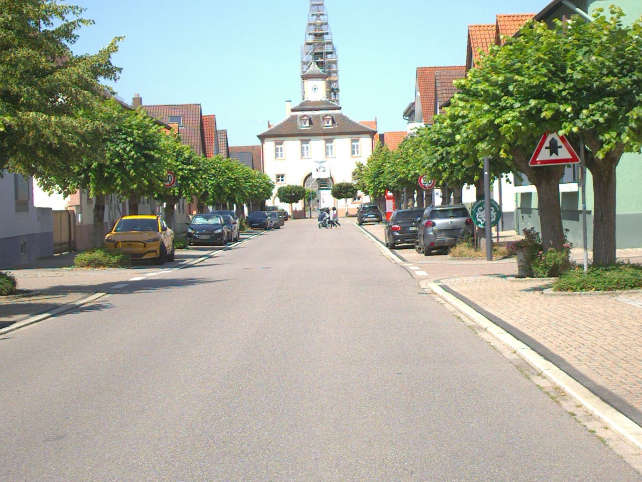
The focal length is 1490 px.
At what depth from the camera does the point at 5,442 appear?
10.4m

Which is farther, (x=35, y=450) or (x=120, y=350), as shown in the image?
(x=120, y=350)

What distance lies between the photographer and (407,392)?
12.7 meters

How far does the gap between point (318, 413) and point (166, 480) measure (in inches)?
113

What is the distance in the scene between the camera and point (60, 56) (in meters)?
29.9

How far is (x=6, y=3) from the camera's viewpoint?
28632 mm

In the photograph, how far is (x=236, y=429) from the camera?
417 inches

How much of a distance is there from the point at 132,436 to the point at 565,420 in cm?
322

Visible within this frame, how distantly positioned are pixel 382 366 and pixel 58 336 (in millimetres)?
6423

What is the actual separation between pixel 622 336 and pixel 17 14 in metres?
16.4

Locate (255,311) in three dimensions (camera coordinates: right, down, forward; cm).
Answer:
(-100, 107, 2278)

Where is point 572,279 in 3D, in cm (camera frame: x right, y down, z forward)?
(490, 74, 2906)

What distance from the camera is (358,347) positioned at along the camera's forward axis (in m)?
16.8

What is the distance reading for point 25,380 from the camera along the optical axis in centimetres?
1448

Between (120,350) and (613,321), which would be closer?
(120,350)

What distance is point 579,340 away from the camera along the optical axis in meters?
16.8

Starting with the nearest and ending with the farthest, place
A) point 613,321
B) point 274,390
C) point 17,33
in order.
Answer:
point 274,390
point 613,321
point 17,33

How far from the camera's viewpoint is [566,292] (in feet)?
80.6

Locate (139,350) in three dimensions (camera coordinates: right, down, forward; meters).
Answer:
(-2.09, 1.25, 17.15)

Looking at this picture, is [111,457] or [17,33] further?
[17,33]

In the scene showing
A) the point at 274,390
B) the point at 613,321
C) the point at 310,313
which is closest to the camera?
the point at 274,390

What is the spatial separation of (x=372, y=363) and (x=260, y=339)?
2.99m

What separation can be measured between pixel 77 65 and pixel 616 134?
12.0 m
